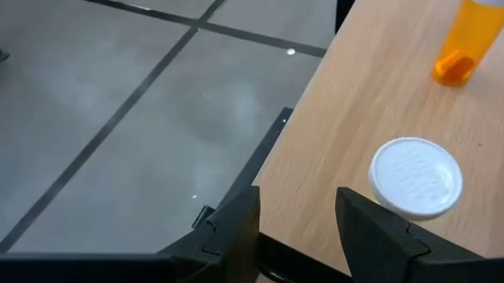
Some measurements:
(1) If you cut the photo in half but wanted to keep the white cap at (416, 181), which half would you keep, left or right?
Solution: right
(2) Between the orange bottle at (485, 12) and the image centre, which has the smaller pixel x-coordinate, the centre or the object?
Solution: the centre
